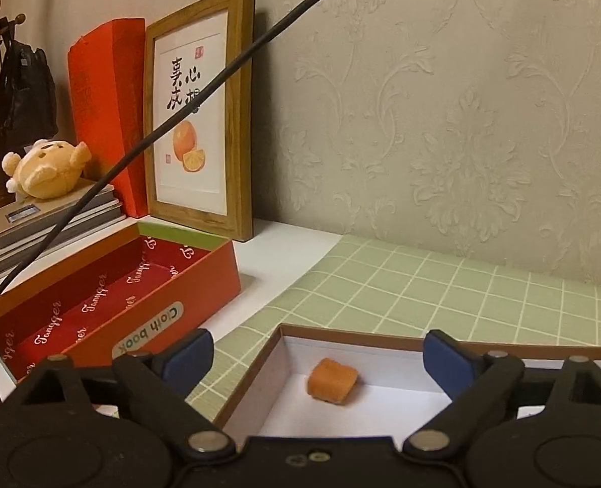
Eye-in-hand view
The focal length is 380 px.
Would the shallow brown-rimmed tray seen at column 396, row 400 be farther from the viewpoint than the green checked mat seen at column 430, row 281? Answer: No
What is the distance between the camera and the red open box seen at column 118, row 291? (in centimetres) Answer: About 40.4 centimetres from the camera.
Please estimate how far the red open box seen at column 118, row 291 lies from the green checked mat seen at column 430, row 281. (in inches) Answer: Roughly 13.6 inches in a straight line.
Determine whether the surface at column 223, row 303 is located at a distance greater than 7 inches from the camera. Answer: Yes
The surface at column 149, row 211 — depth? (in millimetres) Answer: Its depth is about 639 millimetres.
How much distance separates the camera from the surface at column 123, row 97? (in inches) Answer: The camera is 22.1 inches from the surface at column 123, row 97.
